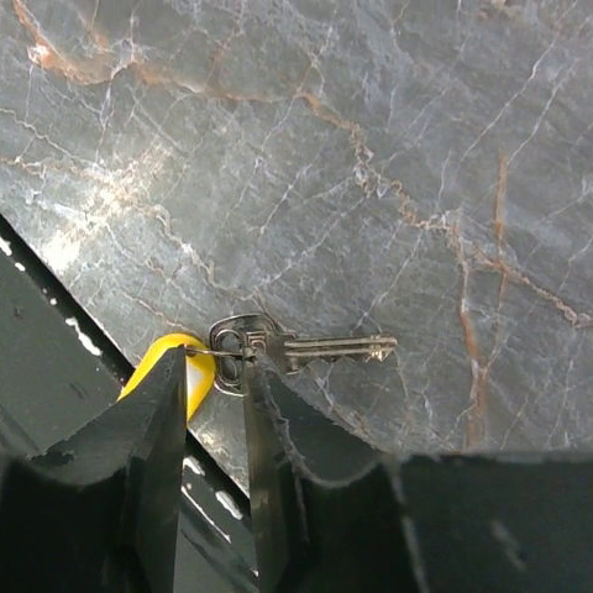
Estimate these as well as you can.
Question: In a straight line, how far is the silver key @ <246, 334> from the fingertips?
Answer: 13mm

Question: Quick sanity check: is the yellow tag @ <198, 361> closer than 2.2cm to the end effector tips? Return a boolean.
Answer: true

